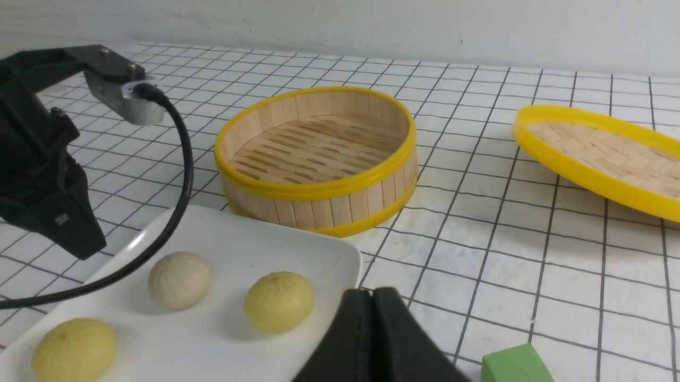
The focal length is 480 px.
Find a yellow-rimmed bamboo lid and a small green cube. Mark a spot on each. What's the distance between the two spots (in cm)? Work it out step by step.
Yellow-rimmed bamboo lid: pixel (600, 154), depth ≈ 51.7 cm
Small green cube: pixel (515, 363), depth ≈ 31.9 cm
Difference in the image plane ≈ 22.2 cm
Depth difference = 51.7 - 31.9 = 19.8 cm
Straight-line distance = √(difference in the image plane² + depth difference²) = √(22.2² + 19.8²) = 29.7 cm
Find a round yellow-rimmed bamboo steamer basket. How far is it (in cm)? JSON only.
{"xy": [319, 159], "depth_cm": 54.8}
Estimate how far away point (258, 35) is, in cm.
98.6
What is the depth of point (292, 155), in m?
0.558
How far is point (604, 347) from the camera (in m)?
0.361
